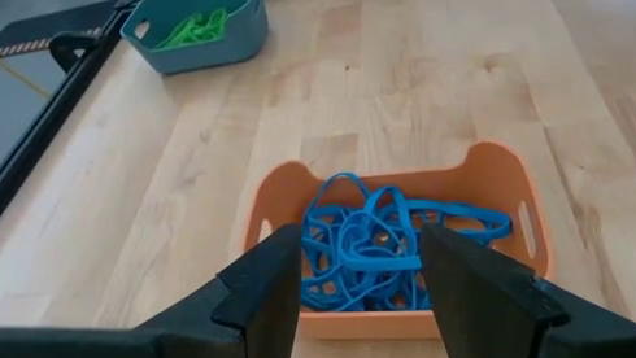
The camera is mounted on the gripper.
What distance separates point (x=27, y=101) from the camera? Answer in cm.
246.2 cm
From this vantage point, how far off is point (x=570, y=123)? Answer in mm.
301 mm
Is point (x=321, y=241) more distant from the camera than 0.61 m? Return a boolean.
False
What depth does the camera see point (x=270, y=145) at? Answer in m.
0.370 m
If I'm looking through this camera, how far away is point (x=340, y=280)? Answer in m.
0.233 m
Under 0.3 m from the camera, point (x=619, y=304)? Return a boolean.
True
